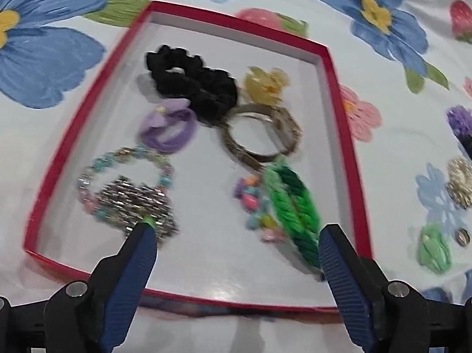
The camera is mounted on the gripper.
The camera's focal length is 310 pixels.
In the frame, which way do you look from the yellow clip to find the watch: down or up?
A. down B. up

A.

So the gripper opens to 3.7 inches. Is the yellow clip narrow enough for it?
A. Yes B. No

A.

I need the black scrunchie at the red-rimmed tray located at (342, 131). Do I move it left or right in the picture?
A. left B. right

B.

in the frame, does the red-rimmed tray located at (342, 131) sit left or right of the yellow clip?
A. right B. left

A.

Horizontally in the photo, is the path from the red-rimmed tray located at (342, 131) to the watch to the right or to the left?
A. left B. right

A.

